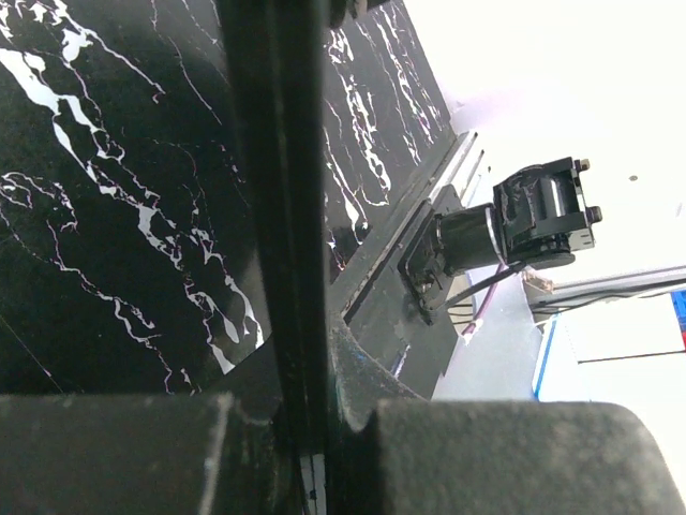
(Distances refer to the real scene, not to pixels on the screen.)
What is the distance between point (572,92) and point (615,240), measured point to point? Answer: 23.2 centimeters.
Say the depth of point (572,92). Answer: 64.0 centimeters.
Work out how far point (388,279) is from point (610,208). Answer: 19.9 centimeters.
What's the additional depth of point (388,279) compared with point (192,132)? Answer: 15.1 centimeters.
